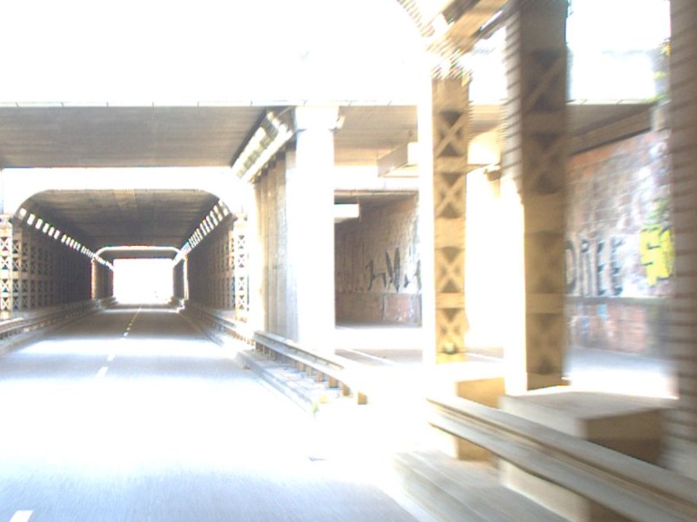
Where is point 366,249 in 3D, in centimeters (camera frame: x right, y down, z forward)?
(73, -44, 5789)

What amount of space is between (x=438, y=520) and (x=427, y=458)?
5.50ft

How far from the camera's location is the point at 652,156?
25.5m

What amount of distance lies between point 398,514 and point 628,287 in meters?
17.5

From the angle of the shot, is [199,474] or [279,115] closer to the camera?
[199,474]

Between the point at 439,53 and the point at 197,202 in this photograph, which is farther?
the point at 197,202

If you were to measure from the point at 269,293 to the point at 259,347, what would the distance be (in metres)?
1.27

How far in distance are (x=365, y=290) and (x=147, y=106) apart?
116 ft

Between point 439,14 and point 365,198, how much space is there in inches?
1388

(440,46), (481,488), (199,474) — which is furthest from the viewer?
(440,46)

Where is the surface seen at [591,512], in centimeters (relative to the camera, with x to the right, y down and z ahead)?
(141, 141, 812)

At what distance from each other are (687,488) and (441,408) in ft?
18.3

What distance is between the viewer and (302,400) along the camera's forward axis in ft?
61.8

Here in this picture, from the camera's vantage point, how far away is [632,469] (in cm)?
714

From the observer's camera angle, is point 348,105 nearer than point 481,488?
No

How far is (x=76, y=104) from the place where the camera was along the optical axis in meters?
23.6

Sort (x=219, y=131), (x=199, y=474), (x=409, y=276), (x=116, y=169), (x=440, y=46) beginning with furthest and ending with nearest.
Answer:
1. (x=409, y=276)
2. (x=116, y=169)
3. (x=219, y=131)
4. (x=440, y=46)
5. (x=199, y=474)

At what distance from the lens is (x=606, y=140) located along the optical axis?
1160 inches

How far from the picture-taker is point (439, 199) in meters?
13.8

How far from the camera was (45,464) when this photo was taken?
1209 cm

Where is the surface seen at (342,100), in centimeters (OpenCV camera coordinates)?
(-12, -272, 2422)

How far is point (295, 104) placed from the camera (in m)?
24.2

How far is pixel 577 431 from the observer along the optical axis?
8.39 m
